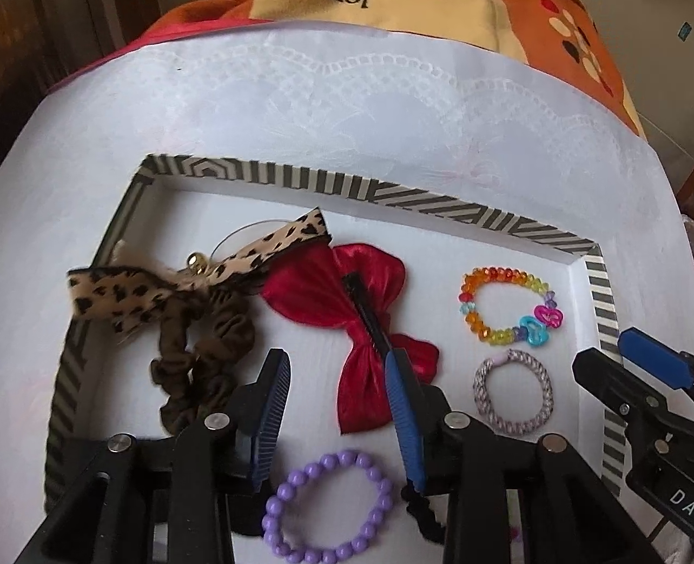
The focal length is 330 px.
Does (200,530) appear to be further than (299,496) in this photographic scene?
No

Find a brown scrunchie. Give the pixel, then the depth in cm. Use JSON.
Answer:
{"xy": [208, 359], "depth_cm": 14.3}

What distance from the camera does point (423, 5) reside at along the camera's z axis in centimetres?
22.2

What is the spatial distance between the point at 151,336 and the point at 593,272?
0.989 feet

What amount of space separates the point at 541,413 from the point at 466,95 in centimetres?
23.5

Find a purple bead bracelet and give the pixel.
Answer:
(328,505)

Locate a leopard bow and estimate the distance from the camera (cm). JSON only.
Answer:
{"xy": [132, 293], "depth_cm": 13.8}

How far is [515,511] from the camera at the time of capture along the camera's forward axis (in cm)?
15.2

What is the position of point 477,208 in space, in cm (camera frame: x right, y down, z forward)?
(8.2, -4.5, 19.2)

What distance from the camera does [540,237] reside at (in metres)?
0.20

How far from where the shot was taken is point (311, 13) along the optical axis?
0.22m

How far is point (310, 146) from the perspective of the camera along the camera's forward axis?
206 millimetres

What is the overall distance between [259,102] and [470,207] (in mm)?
160

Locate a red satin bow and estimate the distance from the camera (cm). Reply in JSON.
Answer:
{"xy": [334, 298], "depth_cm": 16.9}

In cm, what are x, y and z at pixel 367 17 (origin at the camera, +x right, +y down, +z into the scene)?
(1.9, -22.9, 22.1)

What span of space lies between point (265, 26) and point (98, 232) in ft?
0.68

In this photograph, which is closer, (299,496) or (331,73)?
(299,496)

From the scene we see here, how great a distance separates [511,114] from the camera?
0.735 ft

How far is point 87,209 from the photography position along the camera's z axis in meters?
0.18

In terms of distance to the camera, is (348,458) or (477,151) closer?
(348,458)

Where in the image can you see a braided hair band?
(511, 391)

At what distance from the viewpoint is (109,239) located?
0.15 meters

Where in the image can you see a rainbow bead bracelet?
(507,307)
